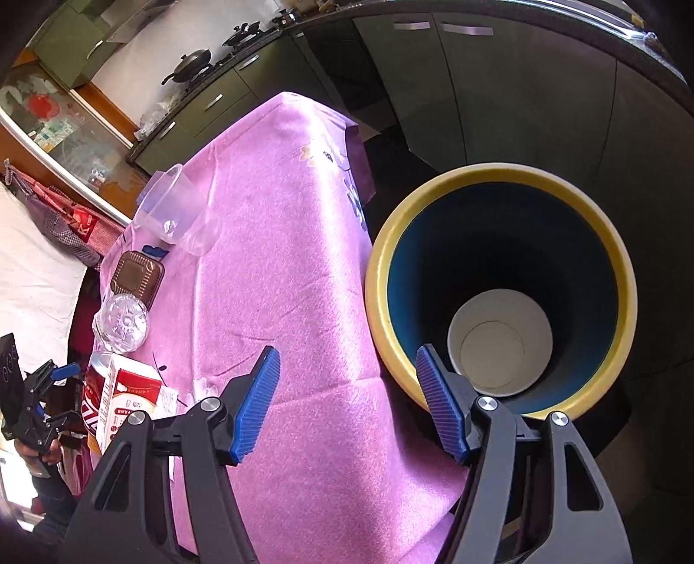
The yellow-rimmed bin at (503, 174) sits 0.203 m from the camera.
Of the pair the spot at (453, 241) and the spot at (321, 300), the one farther out is the spot at (453, 241).
In the comparison between the spot at (450, 432) and the spot at (174, 210), the closer to the camera is the spot at (450, 432).
The photo places the spot at (161, 204) at a depth of 0.184 m.
